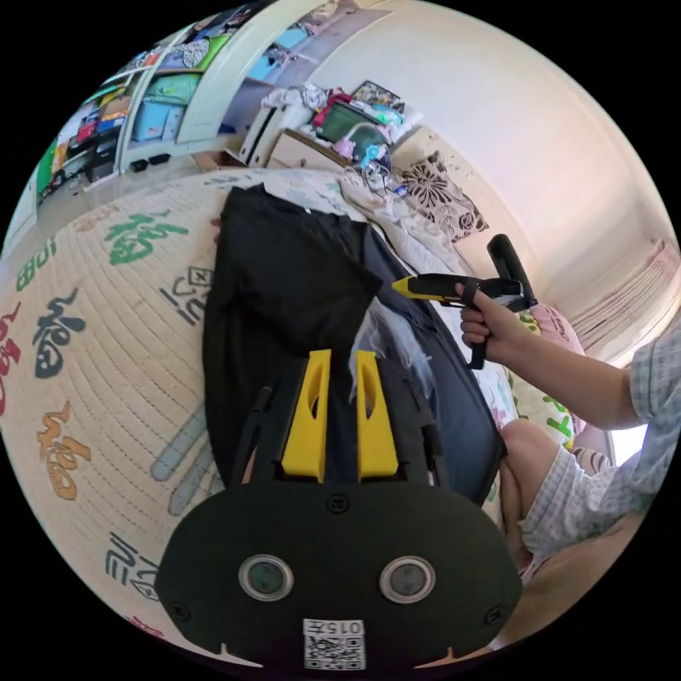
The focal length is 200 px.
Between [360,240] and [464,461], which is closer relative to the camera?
[464,461]

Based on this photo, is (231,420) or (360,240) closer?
(231,420)

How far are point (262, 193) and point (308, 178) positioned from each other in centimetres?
31.0

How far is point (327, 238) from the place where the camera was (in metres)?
0.29

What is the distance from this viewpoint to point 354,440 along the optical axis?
0.16 meters

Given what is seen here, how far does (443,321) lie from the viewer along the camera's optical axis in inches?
15.73

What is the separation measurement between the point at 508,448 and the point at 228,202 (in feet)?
2.42

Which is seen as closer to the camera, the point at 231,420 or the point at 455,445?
the point at 231,420

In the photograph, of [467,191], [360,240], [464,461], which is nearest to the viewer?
[464,461]

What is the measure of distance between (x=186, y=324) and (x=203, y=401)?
6.2 cm

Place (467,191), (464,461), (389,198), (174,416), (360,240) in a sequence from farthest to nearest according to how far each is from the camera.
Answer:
(467,191) → (389,198) → (360,240) → (464,461) → (174,416)

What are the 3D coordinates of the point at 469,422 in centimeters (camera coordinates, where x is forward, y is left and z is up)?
(28.8, -21.7, -12.9)

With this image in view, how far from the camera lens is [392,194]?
2.543 feet

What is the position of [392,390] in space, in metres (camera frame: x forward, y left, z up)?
(0.090, -0.023, -0.020)

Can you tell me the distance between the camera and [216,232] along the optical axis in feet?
0.61

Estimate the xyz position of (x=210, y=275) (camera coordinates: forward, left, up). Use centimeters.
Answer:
(15.7, 12.7, 6.8)

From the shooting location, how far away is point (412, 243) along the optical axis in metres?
0.47

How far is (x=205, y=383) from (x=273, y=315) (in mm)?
83

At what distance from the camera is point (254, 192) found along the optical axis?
0.23 meters

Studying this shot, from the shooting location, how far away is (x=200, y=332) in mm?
131

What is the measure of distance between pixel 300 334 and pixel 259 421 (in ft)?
0.37

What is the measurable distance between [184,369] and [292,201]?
14.38 inches

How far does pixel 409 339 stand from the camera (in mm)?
293
